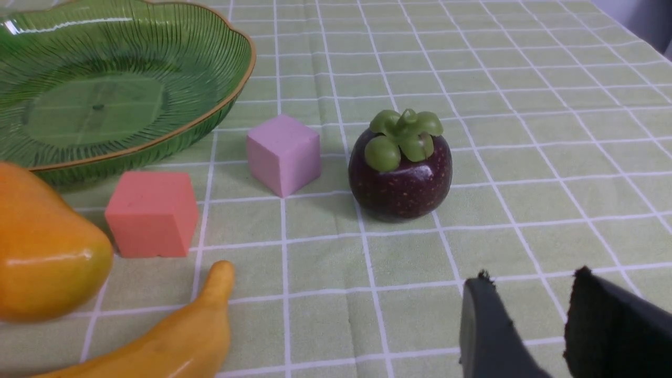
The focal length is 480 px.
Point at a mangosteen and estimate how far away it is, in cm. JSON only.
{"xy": [400, 166], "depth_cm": 26.4}
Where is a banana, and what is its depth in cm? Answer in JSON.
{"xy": [180, 350], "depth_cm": 19.2}
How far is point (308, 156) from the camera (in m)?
0.305
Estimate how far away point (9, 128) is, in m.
0.351
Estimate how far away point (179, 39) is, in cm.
42.7
